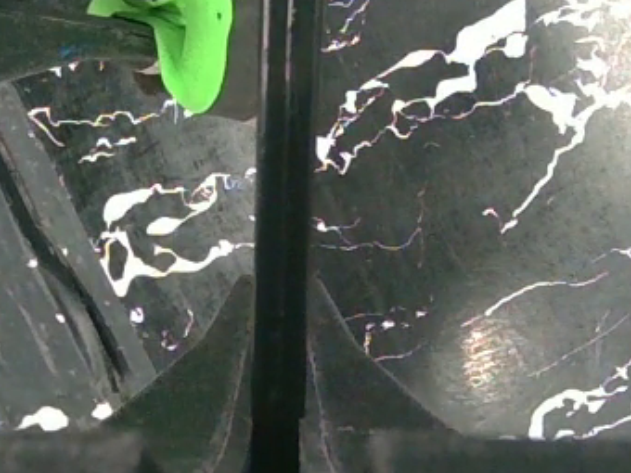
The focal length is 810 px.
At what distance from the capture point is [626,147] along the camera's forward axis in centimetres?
26.5

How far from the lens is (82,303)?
34.9cm

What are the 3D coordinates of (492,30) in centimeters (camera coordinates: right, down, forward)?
(5.9, -6.9, 26.6)

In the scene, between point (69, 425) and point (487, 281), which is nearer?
point (487, 281)

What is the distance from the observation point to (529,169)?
27.6 cm

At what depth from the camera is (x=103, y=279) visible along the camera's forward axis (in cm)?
33.9

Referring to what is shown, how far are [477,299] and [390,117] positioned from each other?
0.239 feet

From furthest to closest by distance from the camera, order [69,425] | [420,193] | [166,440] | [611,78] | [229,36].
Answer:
[69,425] → [420,193] → [611,78] → [229,36] → [166,440]

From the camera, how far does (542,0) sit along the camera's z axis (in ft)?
0.848

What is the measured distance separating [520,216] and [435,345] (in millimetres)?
59

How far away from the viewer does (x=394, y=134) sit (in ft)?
0.936

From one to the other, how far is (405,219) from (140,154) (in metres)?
0.108

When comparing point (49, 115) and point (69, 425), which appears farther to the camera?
point (69, 425)

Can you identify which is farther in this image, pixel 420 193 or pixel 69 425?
pixel 69 425

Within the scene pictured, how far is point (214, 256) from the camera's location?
32.0 centimetres

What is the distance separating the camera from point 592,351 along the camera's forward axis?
28.8cm

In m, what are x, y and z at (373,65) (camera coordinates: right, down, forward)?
(0.020, -0.060, 0.280)

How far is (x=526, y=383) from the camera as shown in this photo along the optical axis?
299mm

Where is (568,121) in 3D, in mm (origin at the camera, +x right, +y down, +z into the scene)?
(84, -38, 268)

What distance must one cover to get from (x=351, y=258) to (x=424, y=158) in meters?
0.047

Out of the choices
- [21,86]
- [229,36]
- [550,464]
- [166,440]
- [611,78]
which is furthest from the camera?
[21,86]

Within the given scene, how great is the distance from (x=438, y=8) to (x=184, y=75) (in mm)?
124

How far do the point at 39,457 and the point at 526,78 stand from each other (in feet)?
0.835
